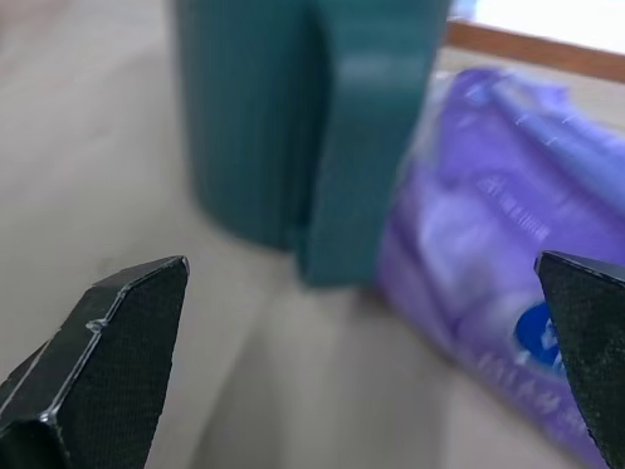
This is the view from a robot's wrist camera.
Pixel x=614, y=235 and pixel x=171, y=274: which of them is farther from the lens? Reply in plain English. Pixel x=614, y=235 is more distant.
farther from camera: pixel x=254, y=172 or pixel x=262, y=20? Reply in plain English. Probably pixel x=254, y=172.
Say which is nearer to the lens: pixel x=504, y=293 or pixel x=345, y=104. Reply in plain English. Going with pixel x=345, y=104.
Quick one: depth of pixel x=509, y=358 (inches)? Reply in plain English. I'd estimate 4.7 in.
